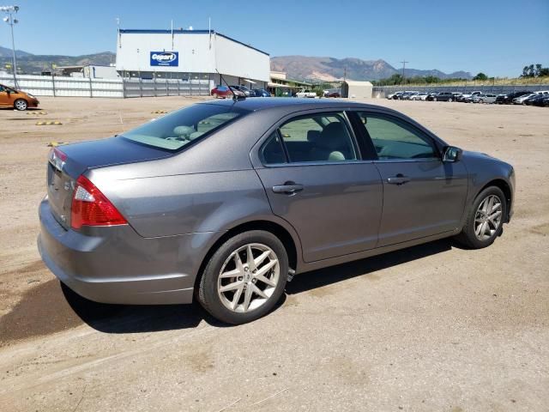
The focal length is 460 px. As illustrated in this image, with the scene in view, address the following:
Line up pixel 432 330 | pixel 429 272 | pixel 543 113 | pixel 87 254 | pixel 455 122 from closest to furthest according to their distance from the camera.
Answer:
pixel 87 254, pixel 432 330, pixel 429 272, pixel 455 122, pixel 543 113

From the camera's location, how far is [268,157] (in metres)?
3.49

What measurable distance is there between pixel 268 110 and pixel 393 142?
1589 mm

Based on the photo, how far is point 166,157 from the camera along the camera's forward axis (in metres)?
3.13

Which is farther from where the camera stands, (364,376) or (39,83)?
(39,83)

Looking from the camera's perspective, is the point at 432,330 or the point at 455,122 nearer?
the point at 432,330

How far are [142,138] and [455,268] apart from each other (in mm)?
3333

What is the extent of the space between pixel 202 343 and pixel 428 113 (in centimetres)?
3262

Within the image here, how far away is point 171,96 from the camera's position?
58500mm

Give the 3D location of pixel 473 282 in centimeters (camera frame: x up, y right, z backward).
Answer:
(-74, 192, -440)

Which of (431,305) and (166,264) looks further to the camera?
(431,305)

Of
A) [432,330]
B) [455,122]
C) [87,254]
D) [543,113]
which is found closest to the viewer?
[87,254]

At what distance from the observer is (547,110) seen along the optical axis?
42.3 m

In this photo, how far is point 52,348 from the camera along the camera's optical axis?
3115mm

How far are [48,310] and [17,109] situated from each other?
25631 millimetres

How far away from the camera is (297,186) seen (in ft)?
11.5

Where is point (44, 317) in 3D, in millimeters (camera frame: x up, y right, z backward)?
(-845, -1753, -3484)

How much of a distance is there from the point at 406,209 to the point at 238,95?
1.89m

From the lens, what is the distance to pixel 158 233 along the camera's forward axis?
298cm

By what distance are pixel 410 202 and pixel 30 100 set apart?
2630 cm

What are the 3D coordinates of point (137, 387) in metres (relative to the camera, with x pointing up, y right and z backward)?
(-1.09, -0.82, -2.74)

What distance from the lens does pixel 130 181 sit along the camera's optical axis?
293 cm

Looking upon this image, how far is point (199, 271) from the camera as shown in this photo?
3.25m
